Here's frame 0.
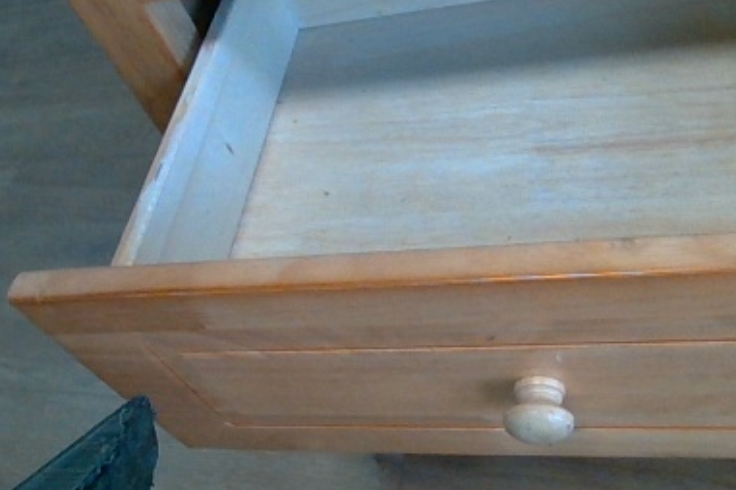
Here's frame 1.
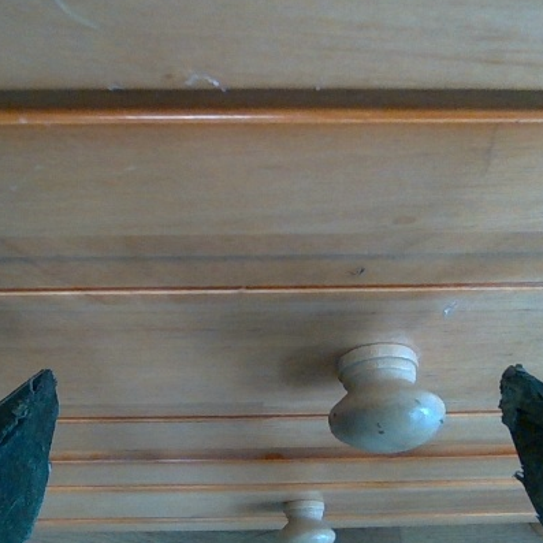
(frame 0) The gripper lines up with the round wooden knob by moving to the right.
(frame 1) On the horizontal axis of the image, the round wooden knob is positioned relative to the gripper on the right.
